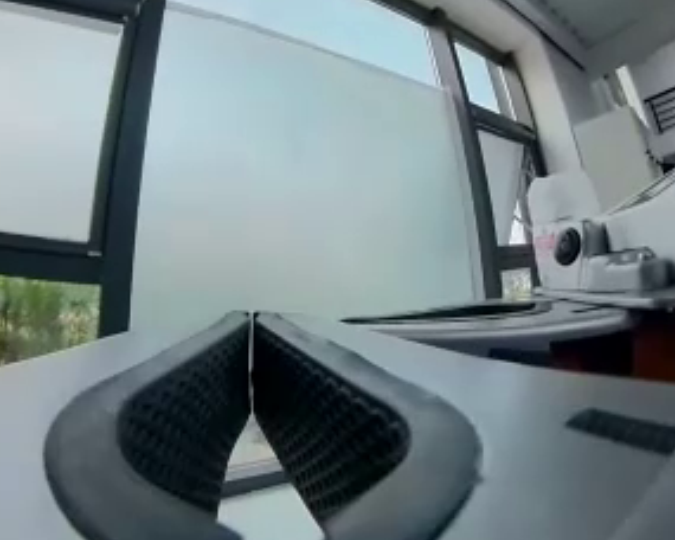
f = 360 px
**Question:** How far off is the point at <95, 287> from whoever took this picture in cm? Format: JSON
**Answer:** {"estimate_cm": 88.2}

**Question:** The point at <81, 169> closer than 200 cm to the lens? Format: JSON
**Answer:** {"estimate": true}

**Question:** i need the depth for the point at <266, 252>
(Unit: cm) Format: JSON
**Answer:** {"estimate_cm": 118.5}

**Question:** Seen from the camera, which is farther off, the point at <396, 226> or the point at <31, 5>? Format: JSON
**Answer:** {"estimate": "point at <396, 226>"}

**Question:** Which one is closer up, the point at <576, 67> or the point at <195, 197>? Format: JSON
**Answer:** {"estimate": "point at <195, 197>"}

